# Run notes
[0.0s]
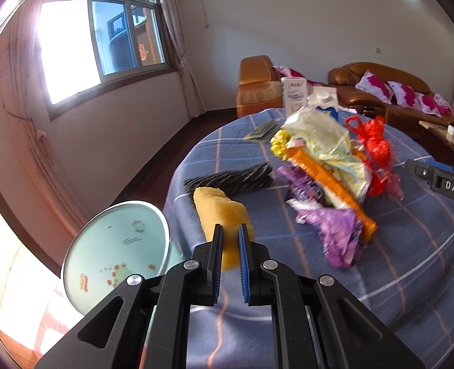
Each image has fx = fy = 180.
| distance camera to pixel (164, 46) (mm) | 1787 |
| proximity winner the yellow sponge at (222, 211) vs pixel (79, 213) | yellow sponge at (222, 211) |
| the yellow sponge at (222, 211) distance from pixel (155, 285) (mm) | 75 |
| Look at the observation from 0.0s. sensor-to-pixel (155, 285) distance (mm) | 69 |
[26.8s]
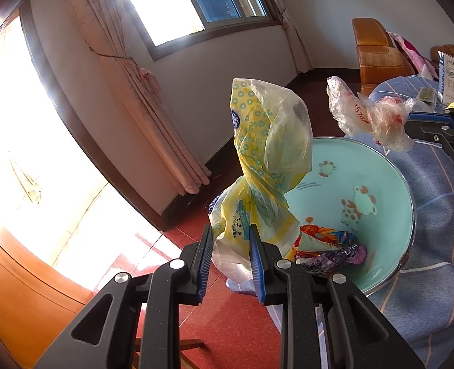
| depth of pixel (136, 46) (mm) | 679 |
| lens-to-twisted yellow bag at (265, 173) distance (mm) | 126 |
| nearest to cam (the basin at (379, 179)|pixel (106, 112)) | basin at (379, 179) |
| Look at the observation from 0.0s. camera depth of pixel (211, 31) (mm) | 1913 |
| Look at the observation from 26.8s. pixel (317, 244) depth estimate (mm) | 289 |
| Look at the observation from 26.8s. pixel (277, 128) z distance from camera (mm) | 118 |
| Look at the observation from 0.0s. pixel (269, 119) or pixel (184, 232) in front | pixel (184, 232) |
